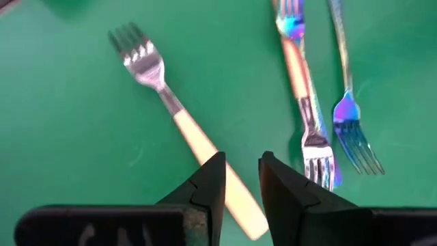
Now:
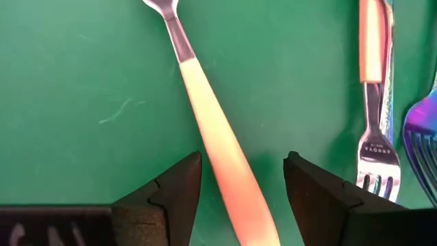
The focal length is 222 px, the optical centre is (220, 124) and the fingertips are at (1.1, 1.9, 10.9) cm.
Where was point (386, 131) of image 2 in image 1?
[319, 127]
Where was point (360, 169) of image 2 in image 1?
[305, 158]
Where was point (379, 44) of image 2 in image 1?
[300, 72]
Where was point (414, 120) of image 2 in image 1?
[339, 115]
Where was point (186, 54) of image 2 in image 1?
[177, 108]
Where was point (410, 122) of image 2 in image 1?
[337, 117]
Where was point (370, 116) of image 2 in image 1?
[306, 119]
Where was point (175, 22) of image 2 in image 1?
[164, 91]
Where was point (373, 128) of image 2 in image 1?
[310, 127]
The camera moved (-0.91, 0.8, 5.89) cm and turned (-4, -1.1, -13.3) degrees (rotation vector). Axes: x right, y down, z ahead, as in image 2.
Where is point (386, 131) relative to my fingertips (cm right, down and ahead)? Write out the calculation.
Same point in image 1: (319, 127)
Lens distortion: small
Without the rotation = (319, 127) rotated by (4, 1.1, 13.3) degrees = (322, 135)
Shift in x = 322 - 386 = -64 px
Pixels from centre = 322 - 220 = 102 px
Depth = (focal length · move right - pixels from centre · move ahead) / shift = (222 · (-0.91) - 102 · 5.89) / (-64) = (-202.02 - 600.78) / (-64) = -802.8 / (-64) = 12.5 cm
Right of the camera = (x - centre x) · depth / focal length = (386 - 220) · 12.5 / 222 = 9.3 cm
Down from the camera = (y - centre y) · depth / focal length = (131 - 124) · 12.5 / 222 = 0.4 cm
Offset = (right, down, depth) - fingertips = (9.3, 0.4, 12.5) - (1.1, 1.9, 10.9) = (8.2, -1.5, 1.6) cm
Would the fingertips close on that exact spot? no
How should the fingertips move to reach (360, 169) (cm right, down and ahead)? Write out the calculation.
Same point in image 1: (305, 158)
Lens distortion: small
Without the rotation = (305, 158) rotated by (4, 1.1, 13.3) degrees = (301, 162)
Shift in x = 301 - 360 = -59 px
Pixels from centre = 301 - 220 = 81 px
Depth = (focal length · move right - pixels from centre · move ahead) / shift = (222 · (-0.91) - 81 · 5.89) / (-59) = (-202.02 - 477.09) / (-59) = -679.11 / (-59) = 11.5 cm
Right of the camera = (x - centre x) · depth / focal length = (360 - 220) · 11.5 / 222 = 7.3 cm
Down from the camera = (y - centre y) · depth / focal length = (169 - 124) · 11.5 / 222 = 2.3 cm
Offset = (right, down, depth) - fingertips = (7.3, 2.3, 11.5) - (1.1, 1.9, 10.9) = (6.2, 0.4, 0.6) cm
Would the fingertips close on that exact spot? no
